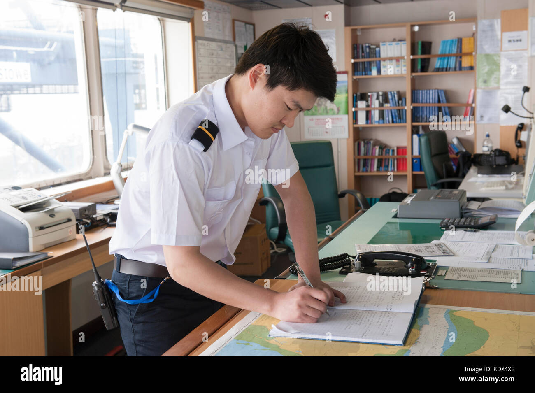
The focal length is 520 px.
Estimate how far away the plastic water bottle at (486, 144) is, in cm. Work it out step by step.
Endpoints: (487, 132), (484, 153)
True size ~ 22.2 cm
Size in the image = sqrt((487 - 484)**2 + (153 - 132)**2) = 21 px
Distance = focal length * true size / size in the image = 520 * 22.2 / 21 = 549.7 cm
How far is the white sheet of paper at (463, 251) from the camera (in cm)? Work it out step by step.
Endpoints: (438, 241), (495, 244)
True size ~ 20.0 cm
Size in the image = sqrt((495 - 438)**2 + (244 - 241)**2) = 57 px
Distance = focal length * true size / size in the image = 520 * 20.0 / 57 = 182.5 cm
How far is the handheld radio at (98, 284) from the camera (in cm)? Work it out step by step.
Endpoints: (83, 225), (109, 330)
True size ~ 31.0 cm
Size in the image = sqrt((109 - 83)**2 + (330 - 225)**2) = 108 px
Distance = focal length * true size / size in the image = 520 * 31.0 / 108 = 149.3 cm
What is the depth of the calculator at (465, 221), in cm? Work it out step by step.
Endpoints: (439, 225), (496, 221)
True size ~ 24.5 cm
Size in the image = sqrt((496 - 439)**2 + (225 - 221)**2) = 57 px
Distance = focal length * true size / size in the image = 520 * 24.5 / 57 = 223.5 cm
